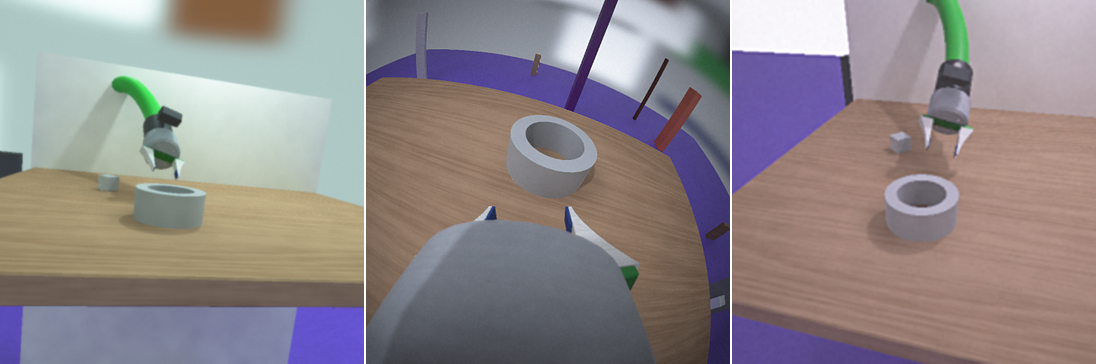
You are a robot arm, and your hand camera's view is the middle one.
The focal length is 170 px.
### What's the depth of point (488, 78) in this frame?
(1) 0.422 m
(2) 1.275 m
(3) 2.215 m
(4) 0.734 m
3

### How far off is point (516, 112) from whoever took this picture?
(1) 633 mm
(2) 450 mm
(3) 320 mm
3

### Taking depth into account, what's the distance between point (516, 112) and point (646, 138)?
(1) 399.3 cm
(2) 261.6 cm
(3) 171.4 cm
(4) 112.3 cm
2

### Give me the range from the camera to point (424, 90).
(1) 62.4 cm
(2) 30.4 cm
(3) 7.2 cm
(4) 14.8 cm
2

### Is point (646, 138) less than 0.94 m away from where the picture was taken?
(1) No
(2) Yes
1

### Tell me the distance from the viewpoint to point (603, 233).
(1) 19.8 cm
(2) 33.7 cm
1

